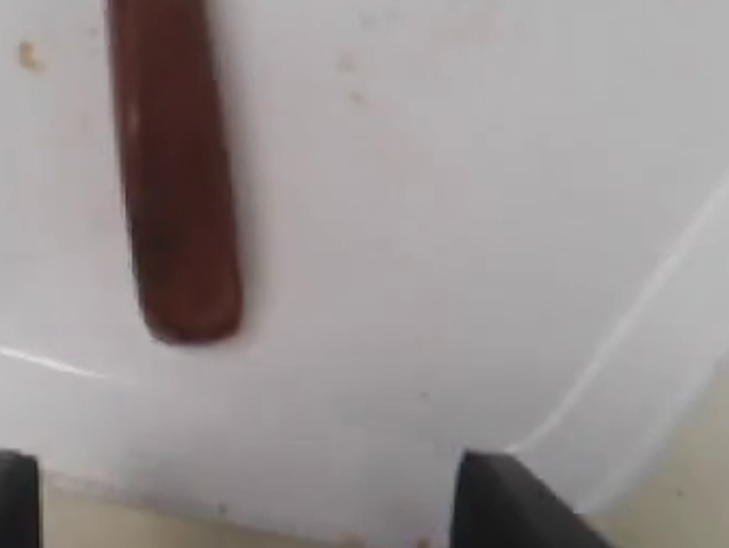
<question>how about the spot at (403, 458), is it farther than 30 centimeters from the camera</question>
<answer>no</answer>
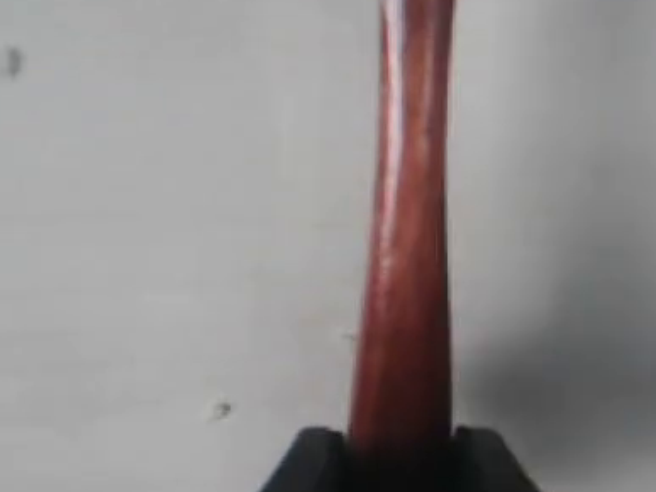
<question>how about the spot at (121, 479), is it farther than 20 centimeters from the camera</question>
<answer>no</answer>
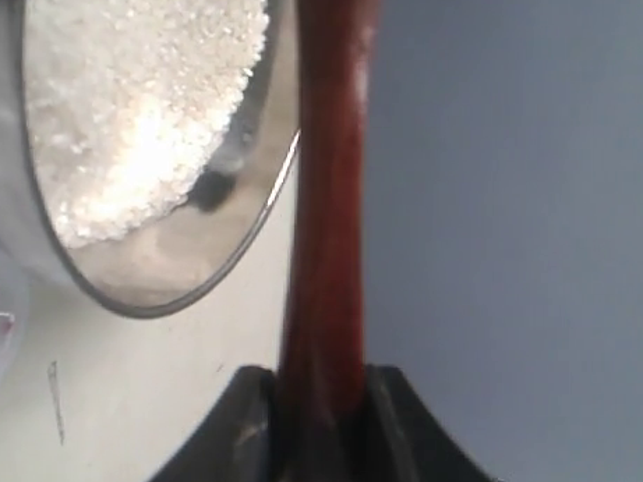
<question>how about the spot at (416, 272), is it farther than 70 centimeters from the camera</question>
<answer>yes</answer>
